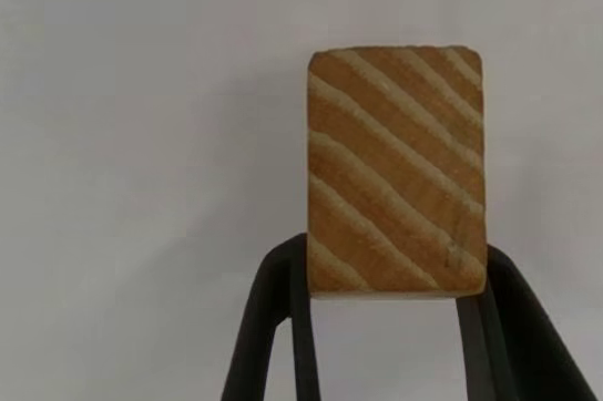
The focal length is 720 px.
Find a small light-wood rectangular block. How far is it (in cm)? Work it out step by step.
Pixel: (395, 94)
Edge pixels: (396, 47), (396, 296)
Span in pixels = 296 − 47 = 249 px
True span ≈ 3.4 cm
Distance = focal length × true span / span in pixels = 720 × 3.4 / 249 = 9.8 cm
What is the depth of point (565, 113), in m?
0.150
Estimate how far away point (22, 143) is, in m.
0.148
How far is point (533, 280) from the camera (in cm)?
17.6
